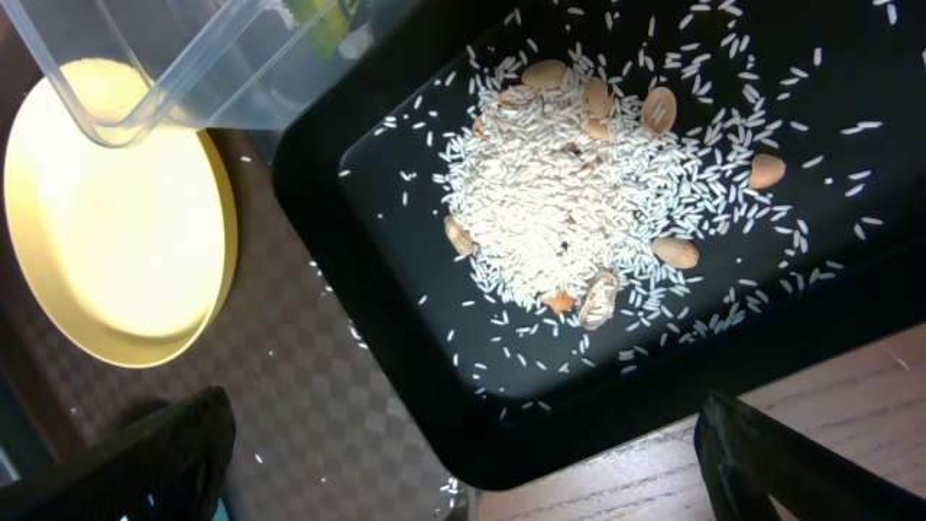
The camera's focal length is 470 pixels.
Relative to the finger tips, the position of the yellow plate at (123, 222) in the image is higher.
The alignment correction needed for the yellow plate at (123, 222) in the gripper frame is 22.0 cm left and 3.3 cm down.
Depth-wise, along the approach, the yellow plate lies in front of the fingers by 21.2 cm.
